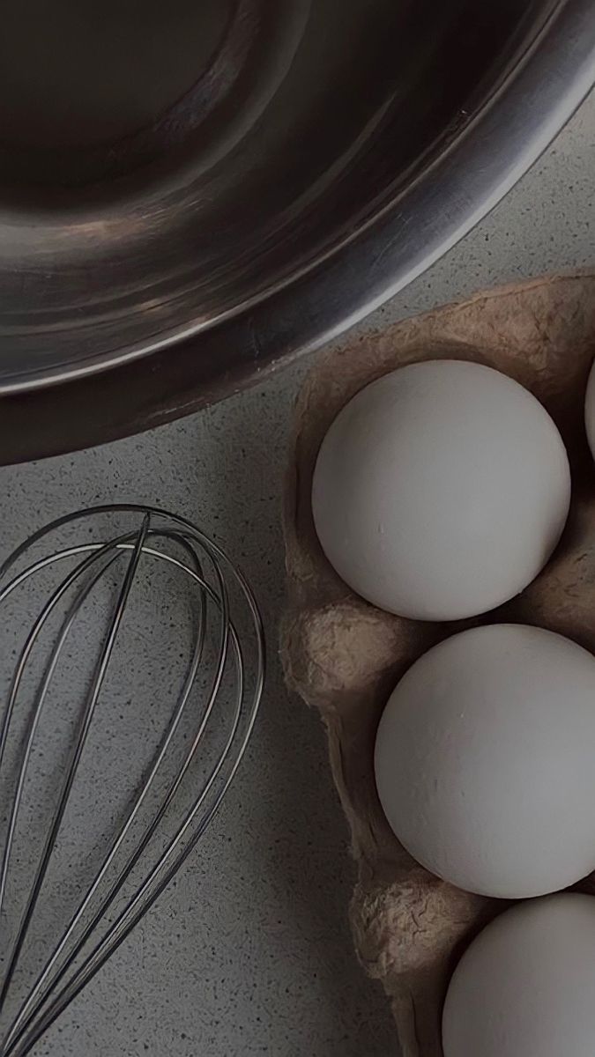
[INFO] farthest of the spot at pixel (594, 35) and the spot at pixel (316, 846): the spot at pixel (316, 846)
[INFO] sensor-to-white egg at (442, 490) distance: 0.293 m
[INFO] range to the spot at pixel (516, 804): 0.288 m
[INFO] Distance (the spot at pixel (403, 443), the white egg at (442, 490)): 0.010 m
